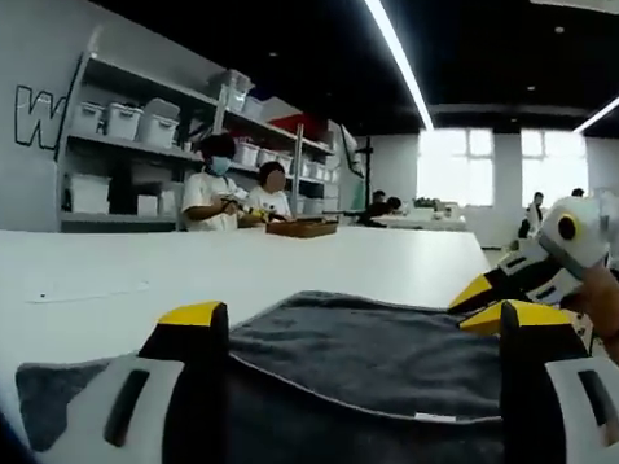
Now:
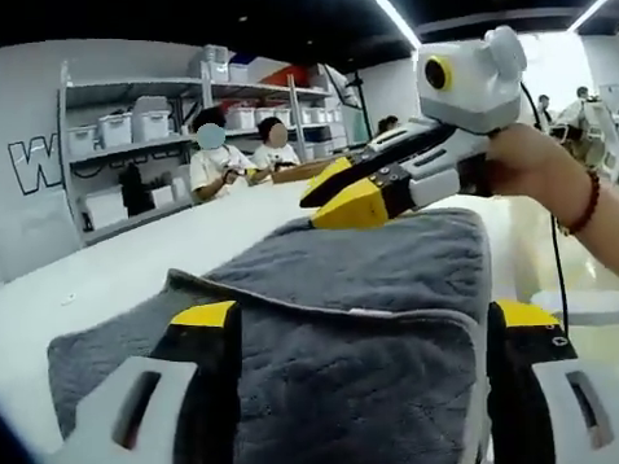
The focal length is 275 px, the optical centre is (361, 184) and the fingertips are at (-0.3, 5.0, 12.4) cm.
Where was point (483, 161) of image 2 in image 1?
[574, 295]
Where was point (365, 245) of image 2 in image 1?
[399, 339]
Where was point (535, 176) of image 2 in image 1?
[595, 301]
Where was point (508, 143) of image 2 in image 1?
[589, 280]
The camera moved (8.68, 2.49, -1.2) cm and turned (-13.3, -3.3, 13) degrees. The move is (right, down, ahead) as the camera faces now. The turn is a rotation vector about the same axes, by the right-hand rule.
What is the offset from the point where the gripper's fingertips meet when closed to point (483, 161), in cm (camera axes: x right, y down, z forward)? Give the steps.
In image 1: (574, 295)
Lens distortion: too large to triangulate
Depth ≈ 18.6 cm
Right of the camera ≈ 8.9 cm
Down from the camera ≈ -1.7 cm
Offset = (right, down, depth) - fingertips = (8.9, -1.7, 18.6) - (-0.3, 5.0, 12.4) = (9.2, -6.7, 6.2) cm
Between the fingers? no
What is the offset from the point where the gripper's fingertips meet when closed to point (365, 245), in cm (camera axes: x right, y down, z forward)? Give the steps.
In image 1: (399, 339)
Lens distortion: too large to triangulate
Depth ≈ 33.4 cm
Right of the camera ≈ 0.6 cm
Down from the camera ≈ 7.6 cm
Offset = (right, down, depth) - fingertips = (0.6, 7.6, 33.4) - (-0.3, 5.0, 12.4) = (0.9, 2.6, 21.0) cm
Between the fingers? no
